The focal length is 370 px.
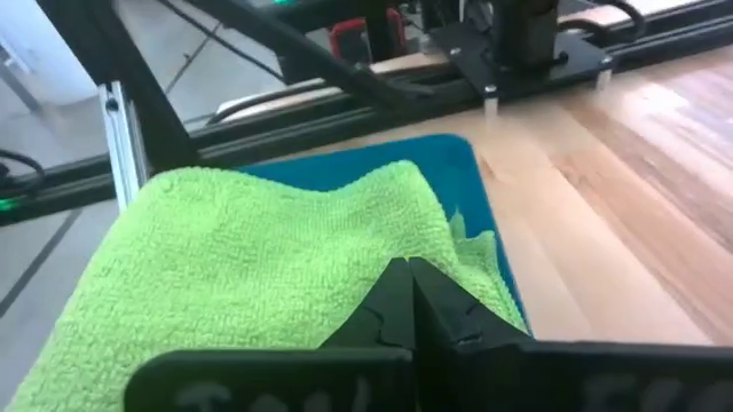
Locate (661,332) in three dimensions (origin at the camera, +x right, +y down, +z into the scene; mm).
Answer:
(142, 60, 177)

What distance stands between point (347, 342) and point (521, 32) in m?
0.352

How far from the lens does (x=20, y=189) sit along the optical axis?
14.98 inches

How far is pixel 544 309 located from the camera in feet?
0.649

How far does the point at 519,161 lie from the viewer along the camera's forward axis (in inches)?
11.52

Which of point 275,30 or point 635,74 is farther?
point 635,74

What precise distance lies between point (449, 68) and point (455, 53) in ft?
0.068

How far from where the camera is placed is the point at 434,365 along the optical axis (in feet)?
0.246

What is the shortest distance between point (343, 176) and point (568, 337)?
5.85 inches

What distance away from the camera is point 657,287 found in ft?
0.636

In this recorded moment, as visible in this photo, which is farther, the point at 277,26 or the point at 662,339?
the point at 277,26

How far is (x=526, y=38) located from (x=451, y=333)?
344 mm

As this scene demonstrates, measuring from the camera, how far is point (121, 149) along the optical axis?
0.294 m

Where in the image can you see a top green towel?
[253, 275]

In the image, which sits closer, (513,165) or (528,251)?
(528,251)

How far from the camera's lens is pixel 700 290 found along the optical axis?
0.618 feet

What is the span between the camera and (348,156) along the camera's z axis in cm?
22.0

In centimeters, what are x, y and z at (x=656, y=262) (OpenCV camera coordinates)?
(16.1, 3.0, 20.5)
